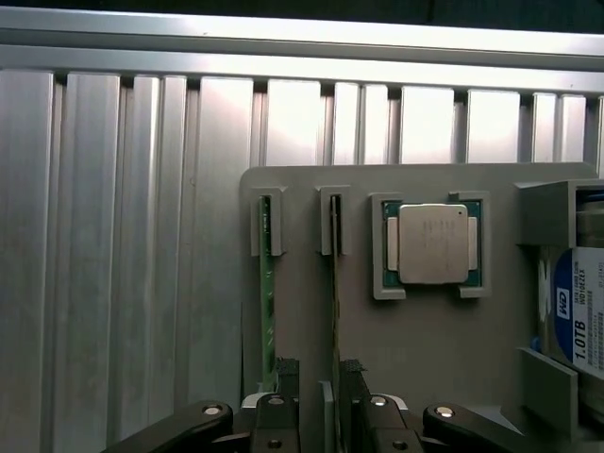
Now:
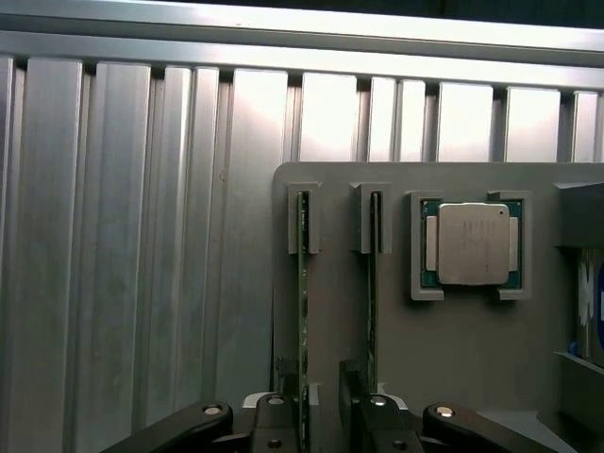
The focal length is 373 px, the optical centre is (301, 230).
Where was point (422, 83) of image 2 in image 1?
[384, 87]
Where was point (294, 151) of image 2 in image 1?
[261, 156]
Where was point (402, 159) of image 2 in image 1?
[366, 161]
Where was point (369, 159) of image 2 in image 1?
[334, 163]
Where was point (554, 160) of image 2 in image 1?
[514, 161]
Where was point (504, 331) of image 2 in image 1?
[467, 328]
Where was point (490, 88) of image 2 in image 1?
[451, 91]
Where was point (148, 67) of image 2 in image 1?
[117, 77]
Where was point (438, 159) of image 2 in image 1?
[401, 161]
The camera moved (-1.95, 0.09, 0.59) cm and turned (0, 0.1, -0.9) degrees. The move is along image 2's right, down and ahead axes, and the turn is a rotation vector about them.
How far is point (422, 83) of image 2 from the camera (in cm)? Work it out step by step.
Match in image 1: (384, 87)
Lens distortion: small
With the camera's turn undone = (384, 87) rotated by (0, -0.1, 0.9) degrees = (386, 88)
Parallax in x = 386 - 422 = -36 px
Pixels from centre = 386 - 301 = 85 px
Depth = (focal length * move right - pixels from centre * move ahead) / parallax = (373 * (-1.95) - 85 * 0.59) / (-36) = (-727.35 - 50.15) / (-36) = -777.5 / (-36) = 21.6 cm
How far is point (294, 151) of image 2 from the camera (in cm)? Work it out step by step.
Match in image 1: (261, 156)
Lens distortion: small
With the camera's turn undone = (261, 156) rotated by (0, -0.1, 0.9) degrees = (262, 155)
Parallax in x = 262 - 294 = -32 px
Pixels from centre = 262 - 301 = -39 px
Depth = (focal length * move right - pixels from centre * move ahead) / parallax = (373 * (-1.95) - (-39) * 0.59) / (-32) = (-727.35 - (-23.01)) / (-32) = -704.34 / (-32) = 22.0 cm
